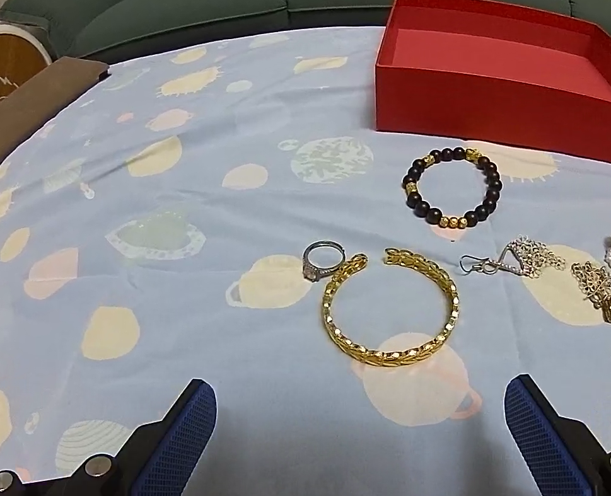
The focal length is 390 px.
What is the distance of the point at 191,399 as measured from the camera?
10.1cm

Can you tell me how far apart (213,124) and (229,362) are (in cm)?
20.3

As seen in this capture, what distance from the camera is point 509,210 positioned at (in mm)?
193

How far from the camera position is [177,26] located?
2.912 feet

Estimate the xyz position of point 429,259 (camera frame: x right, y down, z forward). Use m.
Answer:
(0.059, 0.005, 0.179)

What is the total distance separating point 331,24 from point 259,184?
2.603 ft

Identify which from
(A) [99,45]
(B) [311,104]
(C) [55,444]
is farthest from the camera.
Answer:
(A) [99,45]

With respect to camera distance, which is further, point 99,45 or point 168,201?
point 99,45

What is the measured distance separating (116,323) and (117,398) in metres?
0.042

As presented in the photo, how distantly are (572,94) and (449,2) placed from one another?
0.803ft

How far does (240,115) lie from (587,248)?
261mm

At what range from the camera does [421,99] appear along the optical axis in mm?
225

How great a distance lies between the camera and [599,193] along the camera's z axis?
0.632 feet

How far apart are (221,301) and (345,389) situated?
0.073 metres

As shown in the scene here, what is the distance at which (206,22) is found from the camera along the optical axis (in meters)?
0.871

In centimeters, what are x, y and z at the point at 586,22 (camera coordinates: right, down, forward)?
(30.3, -27.1, 30.5)

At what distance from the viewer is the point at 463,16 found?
0.359m

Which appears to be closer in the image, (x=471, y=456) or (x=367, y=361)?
(x=471, y=456)

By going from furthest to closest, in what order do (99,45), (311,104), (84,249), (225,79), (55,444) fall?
(99,45), (225,79), (311,104), (84,249), (55,444)

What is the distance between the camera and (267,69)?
0.356 metres

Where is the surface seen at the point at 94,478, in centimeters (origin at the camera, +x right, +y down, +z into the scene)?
(-4.8, 4.7, 6.5)

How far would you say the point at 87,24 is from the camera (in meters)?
0.983

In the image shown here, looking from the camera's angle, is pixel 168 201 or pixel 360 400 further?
pixel 168 201
